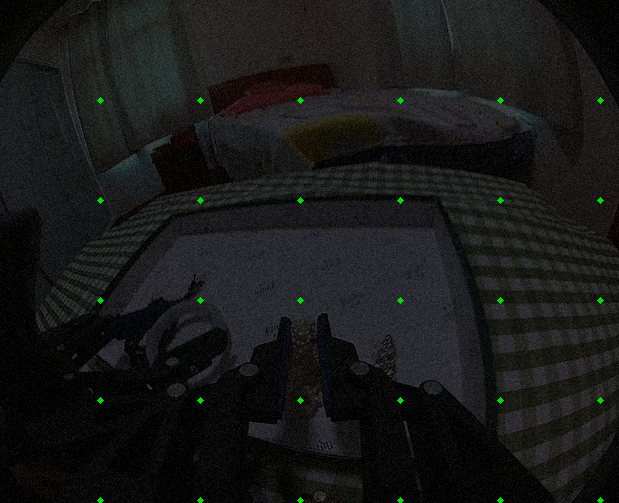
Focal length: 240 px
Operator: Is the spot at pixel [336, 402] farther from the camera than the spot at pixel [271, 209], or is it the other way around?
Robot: spot at pixel [271, 209]
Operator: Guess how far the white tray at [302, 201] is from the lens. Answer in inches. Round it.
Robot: 9
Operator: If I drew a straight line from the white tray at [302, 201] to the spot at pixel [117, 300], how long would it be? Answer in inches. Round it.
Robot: 9
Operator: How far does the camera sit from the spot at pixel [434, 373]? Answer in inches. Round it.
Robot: 5
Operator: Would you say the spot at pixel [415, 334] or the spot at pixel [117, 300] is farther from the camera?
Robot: spot at pixel [117, 300]
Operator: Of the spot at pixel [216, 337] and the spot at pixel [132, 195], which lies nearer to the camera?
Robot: spot at pixel [216, 337]
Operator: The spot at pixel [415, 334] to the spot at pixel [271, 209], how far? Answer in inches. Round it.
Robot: 7
